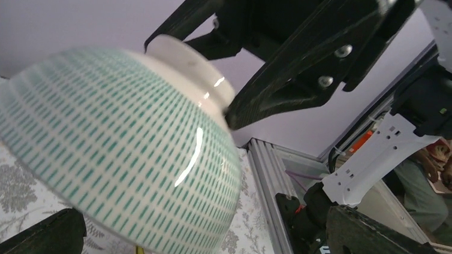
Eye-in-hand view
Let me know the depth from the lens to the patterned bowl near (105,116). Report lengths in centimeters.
7.0 centimetres.
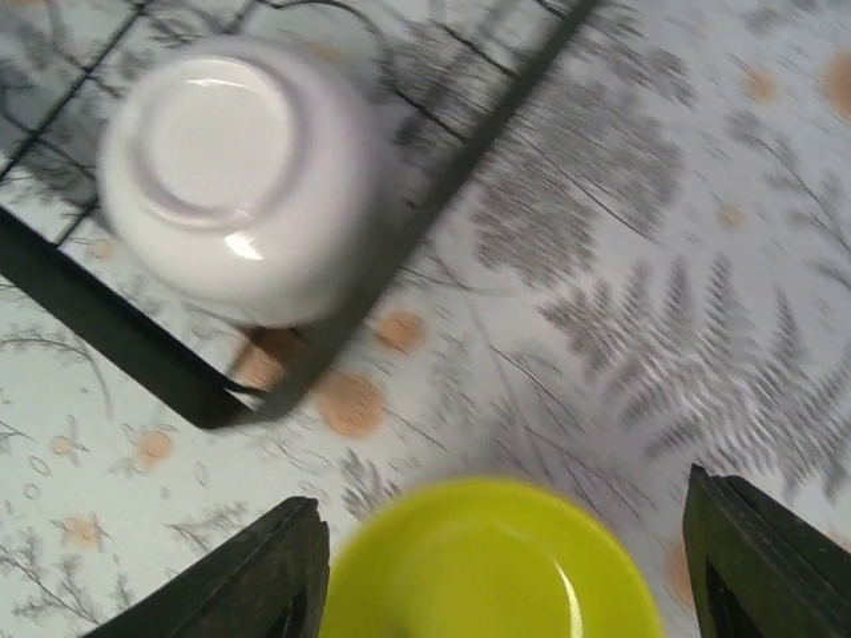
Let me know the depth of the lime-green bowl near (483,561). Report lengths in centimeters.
21.7 centimetres.
